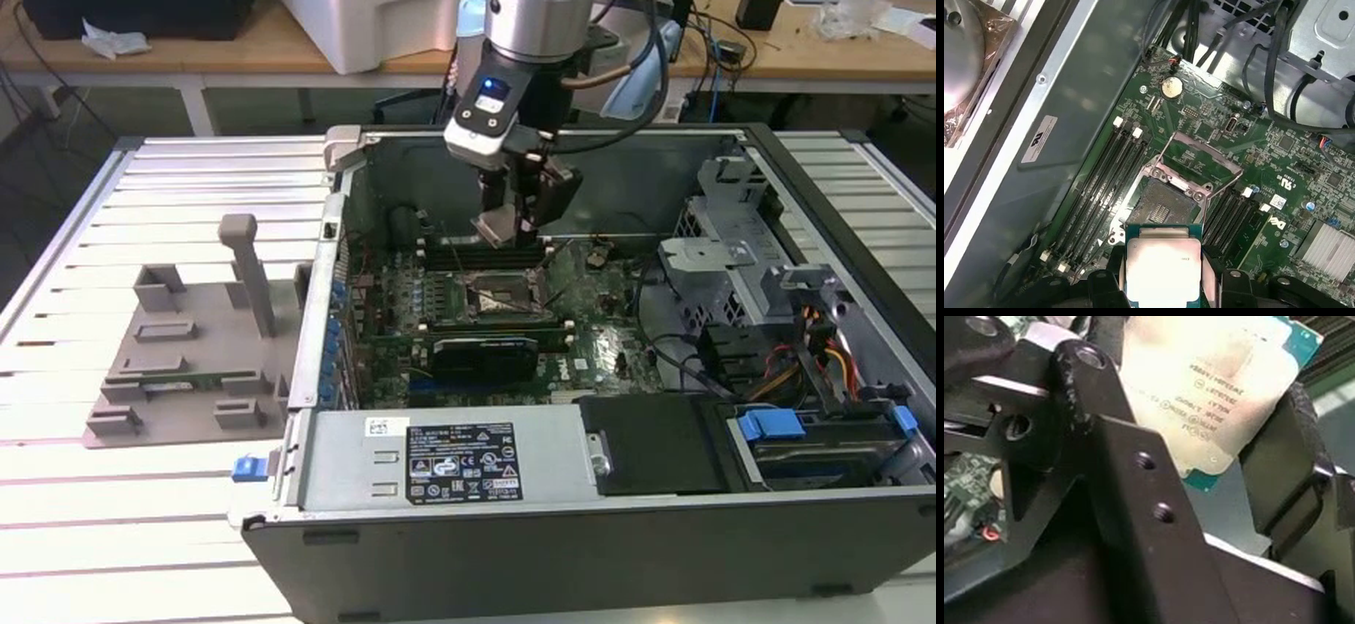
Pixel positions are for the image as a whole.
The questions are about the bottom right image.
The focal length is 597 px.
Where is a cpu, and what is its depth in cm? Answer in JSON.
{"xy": [1205, 384], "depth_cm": 14.6}
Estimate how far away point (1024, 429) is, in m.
0.11
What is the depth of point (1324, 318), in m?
0.25
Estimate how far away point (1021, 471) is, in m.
0.11
